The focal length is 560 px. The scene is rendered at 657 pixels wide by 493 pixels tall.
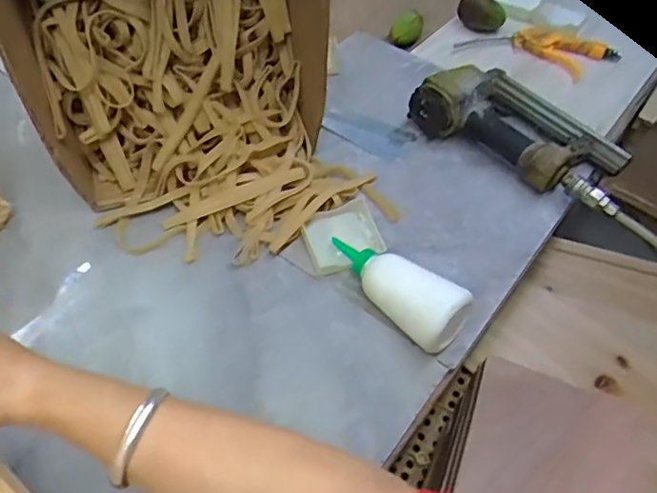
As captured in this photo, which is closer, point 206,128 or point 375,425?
point 375,425

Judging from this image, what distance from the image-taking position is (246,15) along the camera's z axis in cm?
60.4

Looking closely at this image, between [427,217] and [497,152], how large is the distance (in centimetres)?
12.9

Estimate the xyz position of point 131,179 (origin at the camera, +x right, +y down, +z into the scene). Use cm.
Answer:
(-22.0, -7.5, 62.8)

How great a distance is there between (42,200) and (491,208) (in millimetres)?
501

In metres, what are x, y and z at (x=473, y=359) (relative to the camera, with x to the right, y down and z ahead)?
(0.236, 0.184, 0.916)

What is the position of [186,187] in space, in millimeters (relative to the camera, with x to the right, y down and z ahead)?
(-153, -64, 606)

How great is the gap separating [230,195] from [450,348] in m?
0.27

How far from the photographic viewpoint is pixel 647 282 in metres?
1.02

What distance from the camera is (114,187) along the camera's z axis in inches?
24.95

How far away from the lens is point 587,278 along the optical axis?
1019 millimetres

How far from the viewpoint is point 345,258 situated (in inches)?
22.72

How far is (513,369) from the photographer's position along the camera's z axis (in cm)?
64.3

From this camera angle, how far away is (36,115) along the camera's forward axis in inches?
20.15

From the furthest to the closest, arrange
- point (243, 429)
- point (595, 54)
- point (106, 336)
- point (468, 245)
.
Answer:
point (595, 54) > point (468, 245) > point (106, 336) > point (243, 429)

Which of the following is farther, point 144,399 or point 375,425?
point 375,425

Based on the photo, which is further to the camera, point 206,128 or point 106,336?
point 206,128

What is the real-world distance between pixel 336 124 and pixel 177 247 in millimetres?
278

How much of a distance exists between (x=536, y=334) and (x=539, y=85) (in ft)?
1.31

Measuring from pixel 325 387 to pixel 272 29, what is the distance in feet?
1.22

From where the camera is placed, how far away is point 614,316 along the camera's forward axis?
99.0 cm

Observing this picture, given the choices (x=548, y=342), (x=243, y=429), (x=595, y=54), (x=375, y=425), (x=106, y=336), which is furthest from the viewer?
(x=548, y=342)

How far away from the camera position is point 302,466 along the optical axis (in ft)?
1.01
